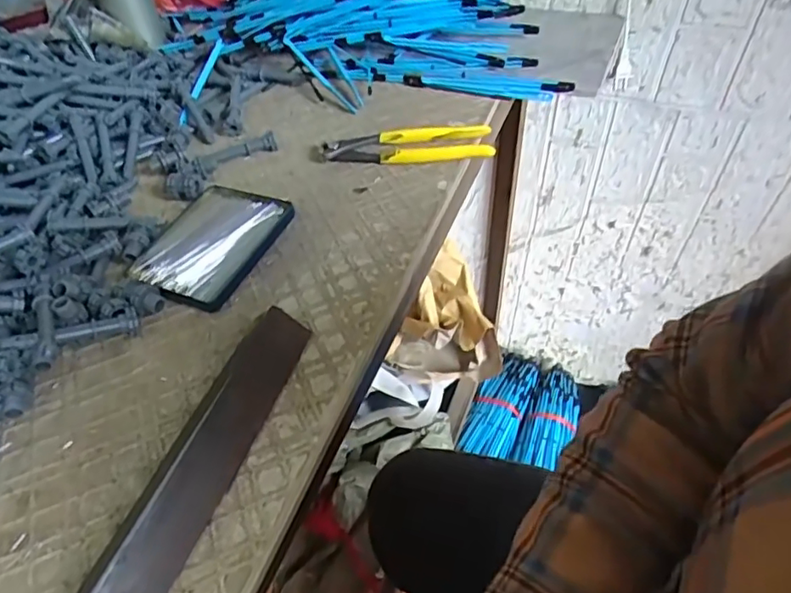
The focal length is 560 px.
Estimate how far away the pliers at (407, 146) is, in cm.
54.8
